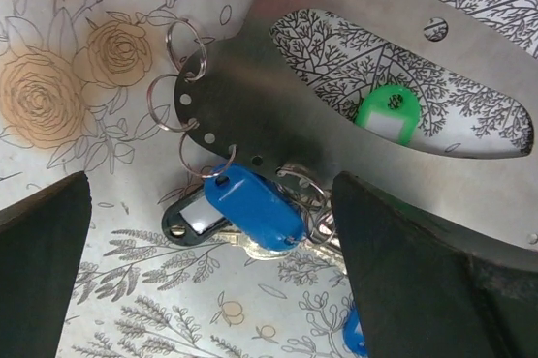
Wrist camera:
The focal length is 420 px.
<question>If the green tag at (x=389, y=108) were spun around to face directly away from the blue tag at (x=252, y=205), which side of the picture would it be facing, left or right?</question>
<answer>Right</answer>
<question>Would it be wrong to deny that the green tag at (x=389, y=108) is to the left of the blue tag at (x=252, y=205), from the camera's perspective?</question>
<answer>No</answer>
